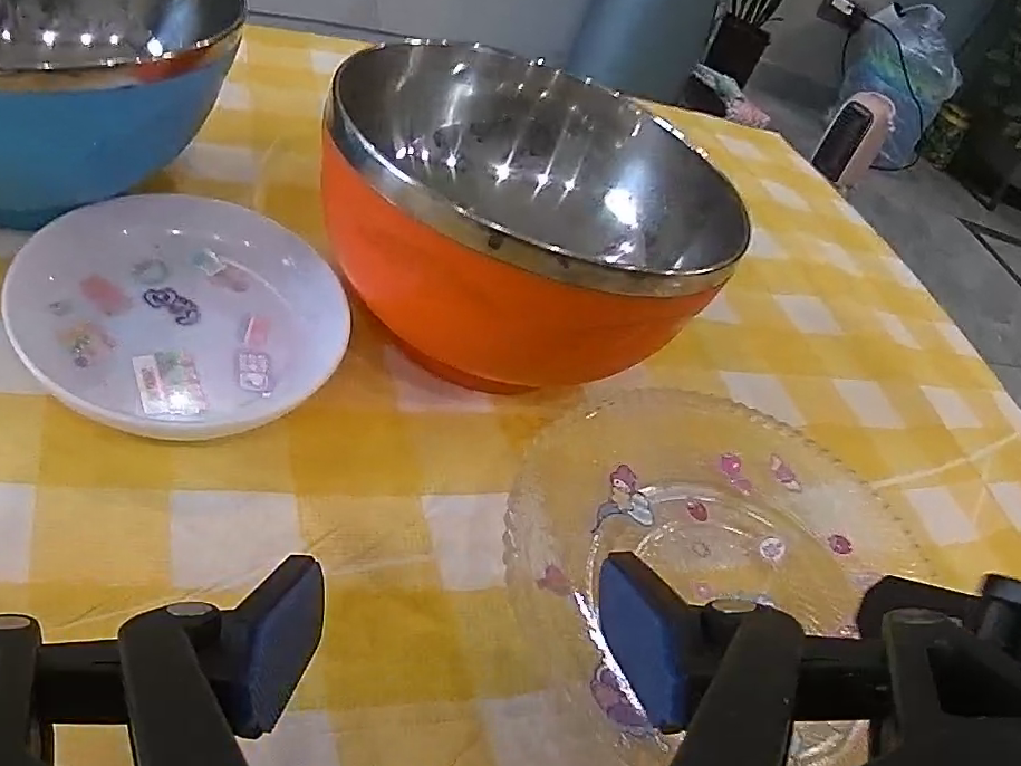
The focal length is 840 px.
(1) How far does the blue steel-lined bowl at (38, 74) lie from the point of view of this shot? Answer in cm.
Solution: 17.2 centimeters.
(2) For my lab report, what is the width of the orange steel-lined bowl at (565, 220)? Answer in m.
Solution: 0.101 meters.
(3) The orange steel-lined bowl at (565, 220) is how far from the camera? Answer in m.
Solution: 0.252 meters.
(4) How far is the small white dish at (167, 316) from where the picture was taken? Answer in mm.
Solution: 217 millimeters.
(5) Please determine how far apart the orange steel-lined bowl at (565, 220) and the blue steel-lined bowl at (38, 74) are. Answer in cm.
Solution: 15.7 centimeters.
